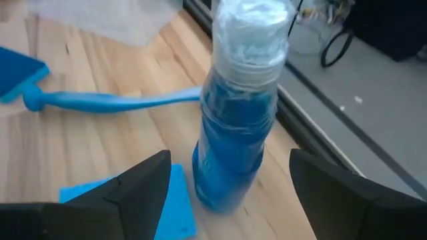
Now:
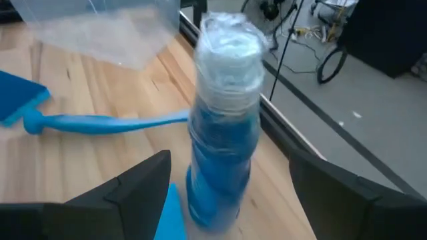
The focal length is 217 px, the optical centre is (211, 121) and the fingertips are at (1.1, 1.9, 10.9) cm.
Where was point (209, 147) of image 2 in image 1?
[223, 124]
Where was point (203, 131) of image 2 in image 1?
[217, 107]
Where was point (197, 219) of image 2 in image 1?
[203, 200]
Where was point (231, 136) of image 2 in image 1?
[248, 114]
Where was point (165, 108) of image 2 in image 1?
[169, 87]
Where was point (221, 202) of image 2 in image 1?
[230, 182]
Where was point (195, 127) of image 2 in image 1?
[209, 103]
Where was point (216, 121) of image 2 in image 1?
[233, 97]
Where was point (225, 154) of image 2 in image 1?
[240, 133]
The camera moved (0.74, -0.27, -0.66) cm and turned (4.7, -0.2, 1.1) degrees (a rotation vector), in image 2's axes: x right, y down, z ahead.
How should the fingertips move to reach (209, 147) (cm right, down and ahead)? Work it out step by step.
Match in image 1: (223, 124)
Lens distortion: small
With the camera's turn undone = (223, 124) rotated by (-4.7, 0.2, -1.1) degrees = (224, 142)
Disparity in x = 224 - 209 = 15 px
Pixels from centre = 224 - 211 = 13 px
Depth = (focal length * move right - pixels from centre * move ahead) / disparity = (217 * 0.74 - 13 * (-0.66)) / 15 = (160.58 - (-8.58)) / 15 = 169.16 / 15 = 11.3 cm
Right of the camera = (x - centre x) * depth / focal length = (209 - 211) * 11.3 / 217 = -0.1 cm
Down from the camera = (y - centre y) * depth / focal length = (147 - 121) * 11.3 / 217 = 1.4 cm
Offset = (right, down, depth) - fingertips = (-0.1, 1.4, 11.3) - (1.1, 1.9, 10.9) = (-1.2, -0.5, 0.4) cm
If I closed now, would that point be between the fingertips? maybe
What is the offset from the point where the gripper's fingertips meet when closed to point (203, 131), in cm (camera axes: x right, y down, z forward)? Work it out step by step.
Match in image 1: (217, 107)
Lens distortion: small
With the camera's turn undone = (217, 107) rotated by (-4.7, 0.2, -1.1) degrees = (218, 125)
Disparity in x = 218 - 203 = 15 px
Pixels from centre = 218 - 211 = 7 px
Depth = (focal length * move right - pixels from centre * move ahead) / disparity = (217 * 0.74 - 7 * (-0.66)) / 15 = (160.58 - (-4.62)) / 15 = 165.2 / 15 = 11.0 cm
Right of the camera = (x - centre x) * depth / focal length = (203 - 211) * 11.0 / 217 = -0.4 cm
Down from the camera = (y - centre y) * depth / focal length = (131 - 121) * 11.0 / 217 = 0.5 cm
Offset = (right, down, depth) - fingertips = (-0.4, 0.5, 11.0) - (1.1, 1.9, 10.9) = (-1.5, -1.4, 0.1) cm
If I closed now, would that point be between the fingertips? maybe
